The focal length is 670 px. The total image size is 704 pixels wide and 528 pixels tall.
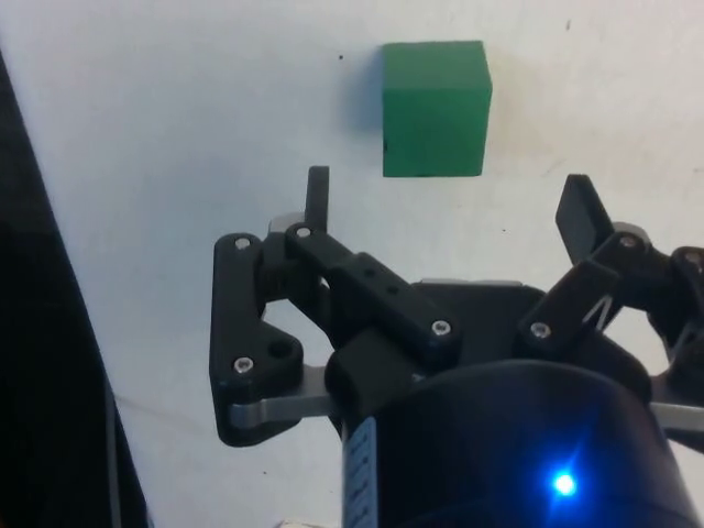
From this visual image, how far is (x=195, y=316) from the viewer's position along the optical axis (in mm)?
481

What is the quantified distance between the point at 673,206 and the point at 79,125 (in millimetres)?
349

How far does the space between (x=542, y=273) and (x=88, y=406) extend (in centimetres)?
38.0

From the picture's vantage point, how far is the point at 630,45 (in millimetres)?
339

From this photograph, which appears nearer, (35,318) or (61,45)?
(61,45)

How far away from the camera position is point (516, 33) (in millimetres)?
336

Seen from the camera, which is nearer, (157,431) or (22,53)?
(22,53)

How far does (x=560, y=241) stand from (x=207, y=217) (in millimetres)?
223

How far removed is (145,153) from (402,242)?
0.164m

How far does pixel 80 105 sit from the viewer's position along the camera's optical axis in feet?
1.223

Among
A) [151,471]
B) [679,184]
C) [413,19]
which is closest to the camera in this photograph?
[413,19]

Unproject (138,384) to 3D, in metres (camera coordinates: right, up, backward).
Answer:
(-0.173, -0.087, -0.536)

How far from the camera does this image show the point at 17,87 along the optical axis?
36.7 cm

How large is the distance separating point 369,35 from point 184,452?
0.412m

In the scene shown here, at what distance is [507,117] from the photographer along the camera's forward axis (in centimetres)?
36.7

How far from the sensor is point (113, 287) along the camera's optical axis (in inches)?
18.33

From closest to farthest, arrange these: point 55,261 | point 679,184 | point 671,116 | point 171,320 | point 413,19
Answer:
point 413,19, point 671,116, point 679,184, point 55,261, point 171,320

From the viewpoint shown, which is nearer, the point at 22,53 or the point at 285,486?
the point at 22,53

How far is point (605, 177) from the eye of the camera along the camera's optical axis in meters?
0.390

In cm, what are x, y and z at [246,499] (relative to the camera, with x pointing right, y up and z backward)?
(-10.4, -21.7, -65.0)

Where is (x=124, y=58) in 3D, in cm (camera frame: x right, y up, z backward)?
(-12.0, 11.4, -35.3)

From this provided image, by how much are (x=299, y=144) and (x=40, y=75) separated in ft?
0.468

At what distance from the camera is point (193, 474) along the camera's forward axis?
0.623 meters
